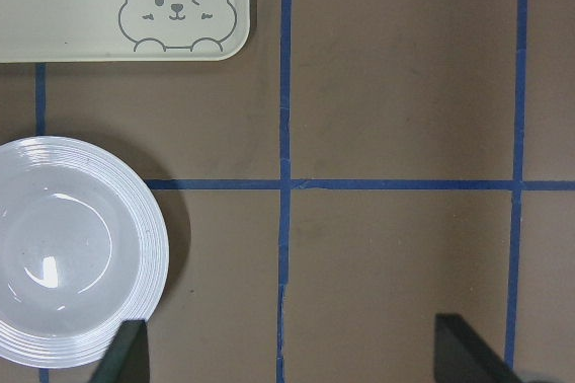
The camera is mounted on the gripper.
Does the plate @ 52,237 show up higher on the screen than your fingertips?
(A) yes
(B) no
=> (A)
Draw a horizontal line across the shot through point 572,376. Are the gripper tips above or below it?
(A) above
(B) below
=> (A)
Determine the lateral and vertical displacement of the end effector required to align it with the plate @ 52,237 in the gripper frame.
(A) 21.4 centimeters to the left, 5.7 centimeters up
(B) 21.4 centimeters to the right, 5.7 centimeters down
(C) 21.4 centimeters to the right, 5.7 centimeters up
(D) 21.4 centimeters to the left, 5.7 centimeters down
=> (D)
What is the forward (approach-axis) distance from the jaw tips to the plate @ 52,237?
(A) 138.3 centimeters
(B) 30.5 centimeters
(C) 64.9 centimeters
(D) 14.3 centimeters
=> (B)
